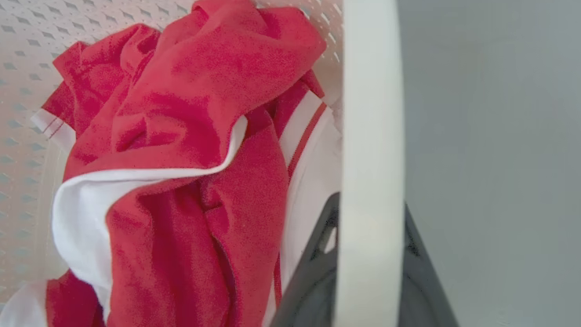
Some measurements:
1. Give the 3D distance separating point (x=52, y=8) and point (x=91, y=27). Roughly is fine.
approx 2 cm
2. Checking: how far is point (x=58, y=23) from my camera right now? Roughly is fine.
Close to 25 cm.
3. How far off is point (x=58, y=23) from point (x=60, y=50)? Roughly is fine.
The distance is about 2 cm.
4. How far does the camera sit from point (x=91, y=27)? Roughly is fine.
Point (x=91, y=27) sits about 26 cm away.
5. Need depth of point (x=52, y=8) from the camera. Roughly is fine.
It's 24 cm away.
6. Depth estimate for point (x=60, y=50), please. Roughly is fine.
Somewhere near 26 cm.
